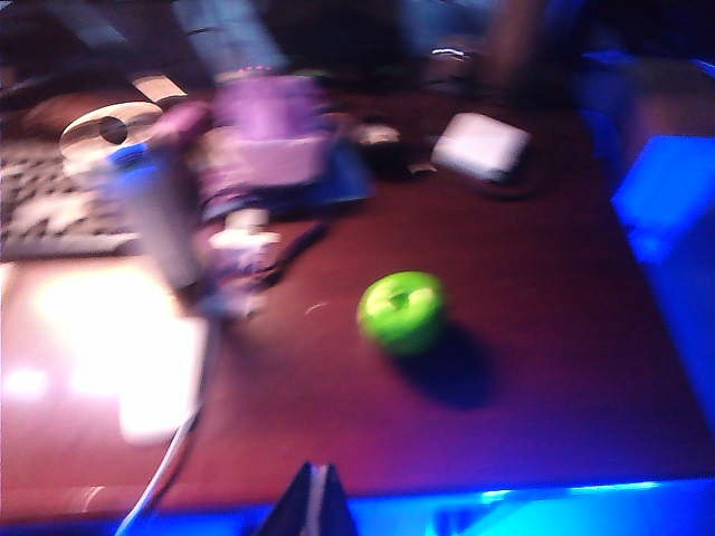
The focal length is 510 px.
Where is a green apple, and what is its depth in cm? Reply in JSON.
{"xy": [403, 309], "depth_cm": 47.2}
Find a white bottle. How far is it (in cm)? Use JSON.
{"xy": [155, 218], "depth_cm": 46.8}
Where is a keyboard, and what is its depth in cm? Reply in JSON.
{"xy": [57, 213], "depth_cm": 58.7}
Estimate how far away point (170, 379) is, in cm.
49.1
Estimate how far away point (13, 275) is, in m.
0.565
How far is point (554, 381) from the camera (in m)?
0.509
